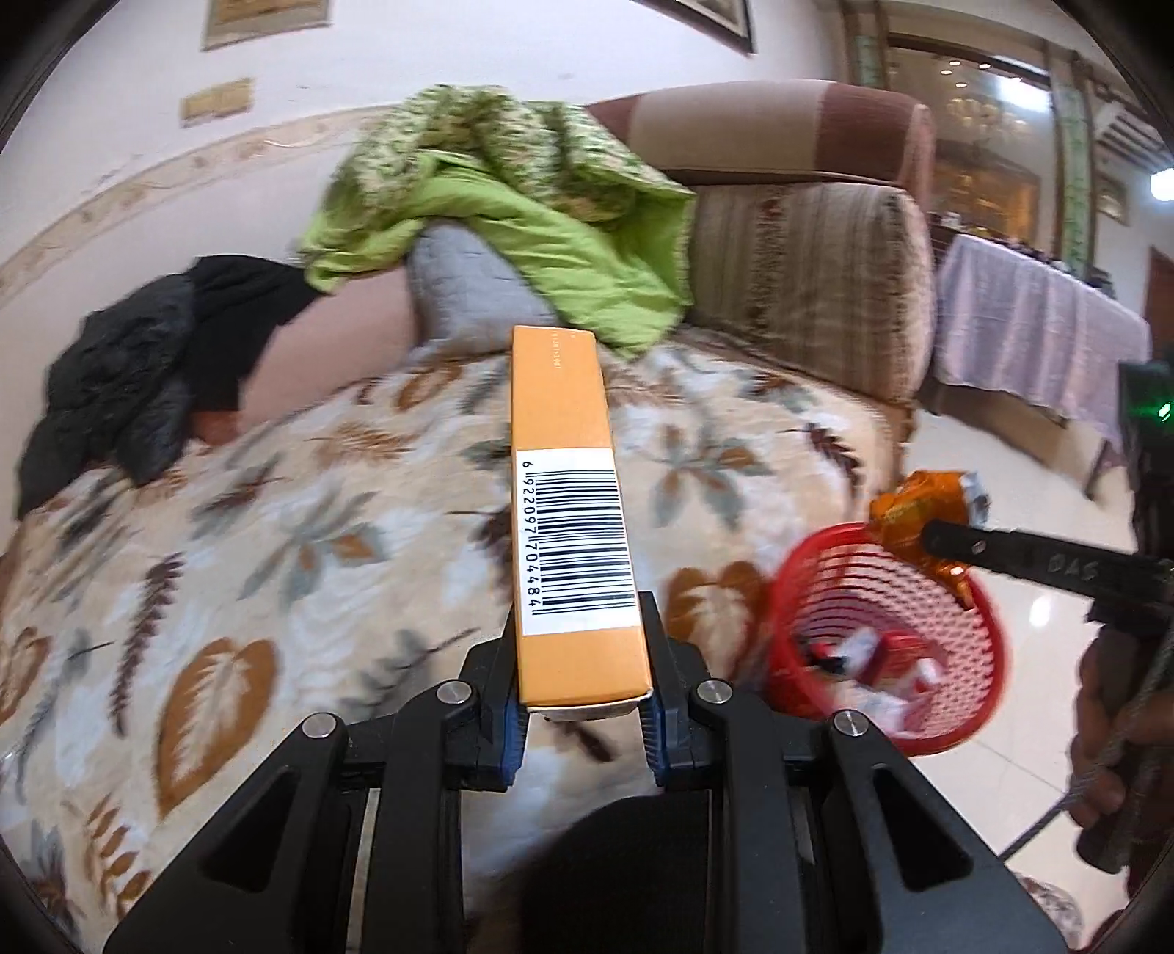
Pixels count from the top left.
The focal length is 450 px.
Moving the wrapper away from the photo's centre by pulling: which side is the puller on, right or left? right
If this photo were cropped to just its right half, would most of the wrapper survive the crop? yes
